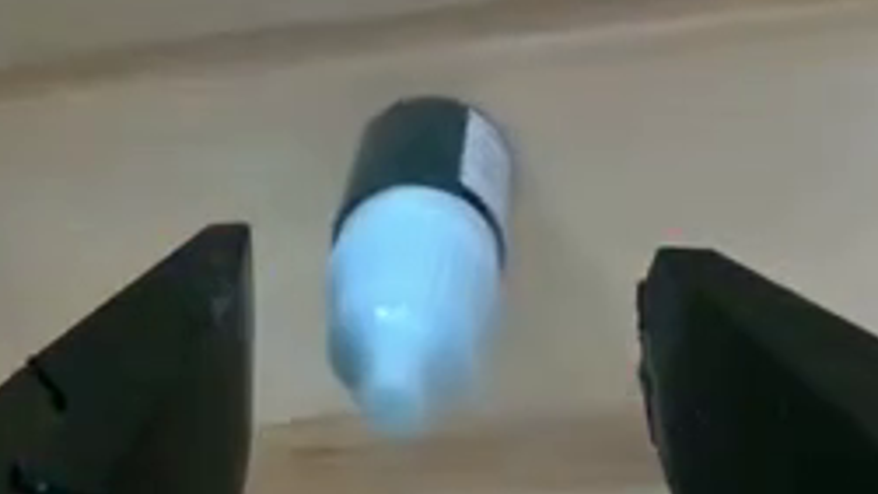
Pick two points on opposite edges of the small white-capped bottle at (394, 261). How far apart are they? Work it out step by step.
True size: about 1.8 cm
Opposite edges: (330, 252), (500, 278)
Size in pixels = sqrt((500 - 330)^2 + (278 - 252)^2) = 172 px
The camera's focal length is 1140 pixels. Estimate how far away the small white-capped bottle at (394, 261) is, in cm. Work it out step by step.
Distance = focal length * true size / size in pixels = 1140 * 1.8 / 172 = 11.9 cm
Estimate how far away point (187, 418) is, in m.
0.08
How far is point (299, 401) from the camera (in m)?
0.16
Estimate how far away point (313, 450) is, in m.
0.16
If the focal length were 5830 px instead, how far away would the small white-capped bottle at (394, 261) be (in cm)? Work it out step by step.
Distance = focal length * true size / size in pixels = 5830 * 1.8 / 172 = 61.0 cm
